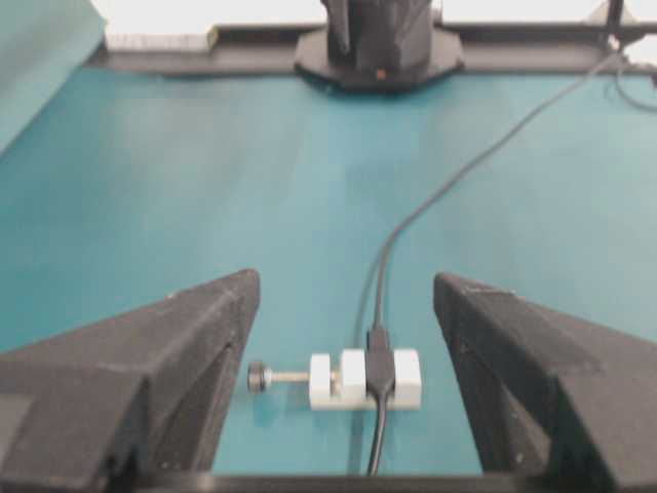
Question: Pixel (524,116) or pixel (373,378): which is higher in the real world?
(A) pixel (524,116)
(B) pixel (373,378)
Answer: B

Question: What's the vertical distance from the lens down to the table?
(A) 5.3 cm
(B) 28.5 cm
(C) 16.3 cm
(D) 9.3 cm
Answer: B

